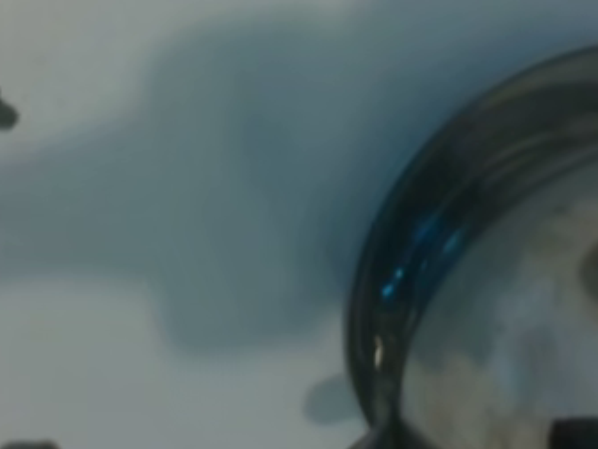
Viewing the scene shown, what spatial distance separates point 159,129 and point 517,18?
0.214 ft

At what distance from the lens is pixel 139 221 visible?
7.34 inches

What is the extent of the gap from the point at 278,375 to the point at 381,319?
2.2cm

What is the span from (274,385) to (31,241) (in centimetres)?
5.3

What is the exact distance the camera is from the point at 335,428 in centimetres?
20.9

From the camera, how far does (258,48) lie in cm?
18.3

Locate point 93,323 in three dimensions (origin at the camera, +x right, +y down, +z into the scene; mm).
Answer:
(-36, 17, 191)

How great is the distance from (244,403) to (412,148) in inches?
2.23

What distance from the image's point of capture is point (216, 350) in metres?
0.198

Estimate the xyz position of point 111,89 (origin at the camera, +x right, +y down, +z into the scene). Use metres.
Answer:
(-0.031, -0.022, 0.179)

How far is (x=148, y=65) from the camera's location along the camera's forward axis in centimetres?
18.0

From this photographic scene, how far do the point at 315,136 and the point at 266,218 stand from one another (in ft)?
0.056

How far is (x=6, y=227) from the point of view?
0.181 meters

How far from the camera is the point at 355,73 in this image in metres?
0.188

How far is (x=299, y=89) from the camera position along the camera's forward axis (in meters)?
0.186

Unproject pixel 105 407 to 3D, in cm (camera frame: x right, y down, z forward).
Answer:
(-3.5, 3.3, 19.7)

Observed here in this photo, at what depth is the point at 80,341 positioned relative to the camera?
0.191 metres

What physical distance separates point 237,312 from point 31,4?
2.55 inches
